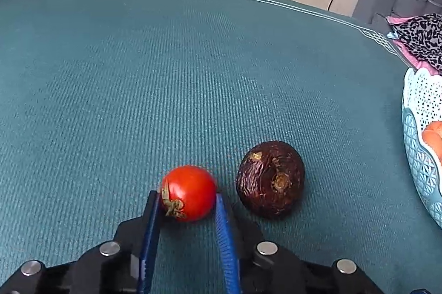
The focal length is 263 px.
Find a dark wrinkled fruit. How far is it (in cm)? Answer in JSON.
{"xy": [271, 185], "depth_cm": 12.3}
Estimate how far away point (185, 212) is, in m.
0.118
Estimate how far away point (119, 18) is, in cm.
24.5
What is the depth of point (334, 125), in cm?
19.6
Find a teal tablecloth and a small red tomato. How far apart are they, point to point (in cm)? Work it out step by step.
Teal tablecloth: at (104, 93), depth ≈ 17.6 cm
Small red tomato: at (189, 191), depth ≈ 11.8 cm
Offset across the image ≈ 8.0 cm
Depth offset = 17.6 - 11.8 = 5.8 cm
Straight-line distance = sqrt(offset across the image^2 + depth offset^2) = sqrt(8.0^2 + 5.8^2) = 9.9 cm
